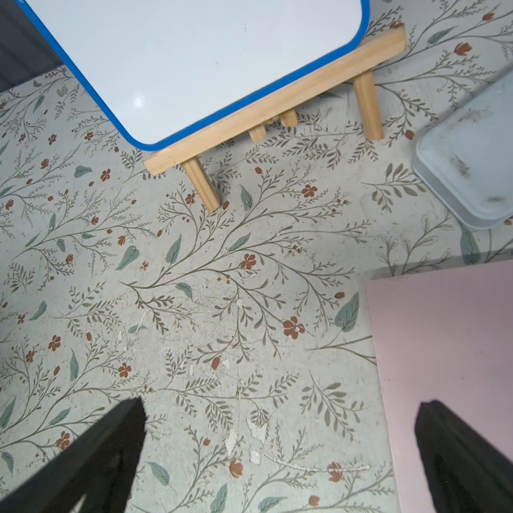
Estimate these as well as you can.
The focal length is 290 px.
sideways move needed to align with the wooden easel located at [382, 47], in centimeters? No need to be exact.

7 cm to the right

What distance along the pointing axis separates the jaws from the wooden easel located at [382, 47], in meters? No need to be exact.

0.19 m

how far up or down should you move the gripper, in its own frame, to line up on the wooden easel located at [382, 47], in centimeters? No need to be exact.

12 cm up

